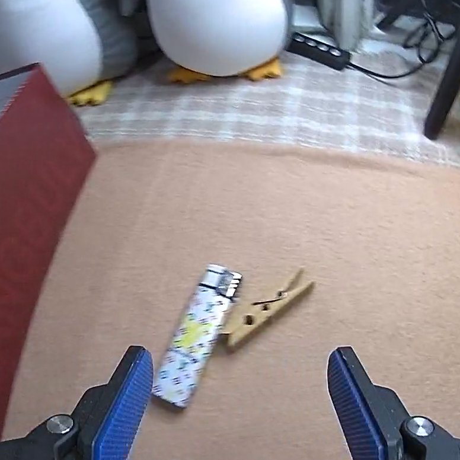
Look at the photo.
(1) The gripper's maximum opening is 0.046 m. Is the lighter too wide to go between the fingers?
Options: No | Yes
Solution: No
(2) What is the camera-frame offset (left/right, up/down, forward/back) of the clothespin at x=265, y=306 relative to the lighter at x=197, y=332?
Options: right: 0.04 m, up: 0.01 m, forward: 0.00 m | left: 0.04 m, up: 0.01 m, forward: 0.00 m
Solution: right: 0.04 m, up: 0.01 m, forward: 0.00 m
